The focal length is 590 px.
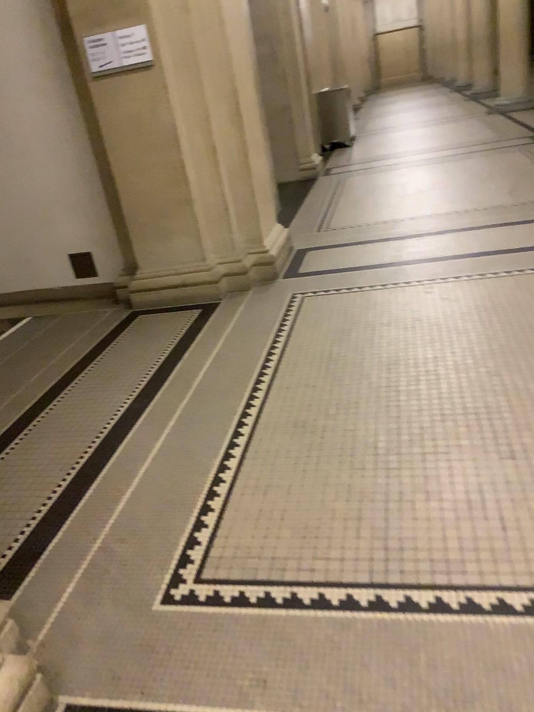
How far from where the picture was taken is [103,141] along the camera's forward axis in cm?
414

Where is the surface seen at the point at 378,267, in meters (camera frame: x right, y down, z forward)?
(0.83, -0.60, 4.32)

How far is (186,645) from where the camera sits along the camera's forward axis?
1.63 metres

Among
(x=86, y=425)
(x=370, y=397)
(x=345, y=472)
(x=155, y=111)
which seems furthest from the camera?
(x=155, y=111)

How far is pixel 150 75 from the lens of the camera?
12.5ft

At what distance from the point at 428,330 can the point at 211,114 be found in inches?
85.0

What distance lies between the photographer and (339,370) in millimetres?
2953

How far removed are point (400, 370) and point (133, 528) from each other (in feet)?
4.75

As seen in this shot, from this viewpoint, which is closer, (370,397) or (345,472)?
(345,472)

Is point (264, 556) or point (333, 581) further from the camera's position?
point (264, 556)

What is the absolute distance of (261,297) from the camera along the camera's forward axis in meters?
4.18

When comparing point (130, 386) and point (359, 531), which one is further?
point (130, 386)

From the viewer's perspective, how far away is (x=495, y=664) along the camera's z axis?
4.68ft

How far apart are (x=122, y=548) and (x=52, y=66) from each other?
3.57 metres

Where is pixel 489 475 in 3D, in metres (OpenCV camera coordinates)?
(0.78, 0.44, 2.04)

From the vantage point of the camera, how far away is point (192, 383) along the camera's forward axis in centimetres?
310

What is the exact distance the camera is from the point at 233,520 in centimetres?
207

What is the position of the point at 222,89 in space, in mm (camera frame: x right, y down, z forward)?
(-298, -1790, 4062)

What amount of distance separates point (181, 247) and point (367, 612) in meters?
3.19

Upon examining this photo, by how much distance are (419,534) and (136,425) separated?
147cm

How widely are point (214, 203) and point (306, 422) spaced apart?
2.29 meters

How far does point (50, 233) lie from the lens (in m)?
4.75

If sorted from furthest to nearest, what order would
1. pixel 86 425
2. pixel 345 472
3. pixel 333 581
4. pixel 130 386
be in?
pixel 130 386
pixel 86 425
pixel 345 472
pixel 333 581
